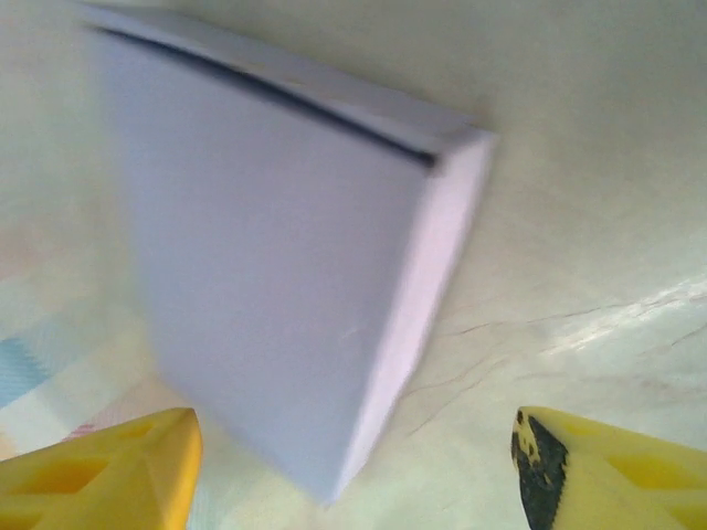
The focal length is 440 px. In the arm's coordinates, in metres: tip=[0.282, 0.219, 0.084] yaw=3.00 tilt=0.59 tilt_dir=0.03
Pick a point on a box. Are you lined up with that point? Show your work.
Box: at (276, 254)
Spot straight below the gripper: (478, 269)
Offset right in the picture ~ -0.057 m
Offset up in the picture ~ 0.005 m
Picture right, in the arm's axes = (cos(yaw), sin(yaw)) = (cos(3.00), sin(3.00)) = (-0.990, 0.141)
Picture up, in the arm's axes = (-sin(yaw), cos(yaw)) = (-0.141, -0.990)
Move = offset right * picture right + offset up * picture up = -0.057 * (-0.990, 0.141) + 0.005 * (-0.141, -0.990) = (0.056, -0.013) m
New position = tip + move = (0.282, 0.219) + (0.056, -0.013) = (0.338, 0.206) m
Distance to move = sqrt(0.056**2 + (-0.013)**2) = 0.057 m
Lined up (within 0.02 m)? 0.057 >= 0.02, so no
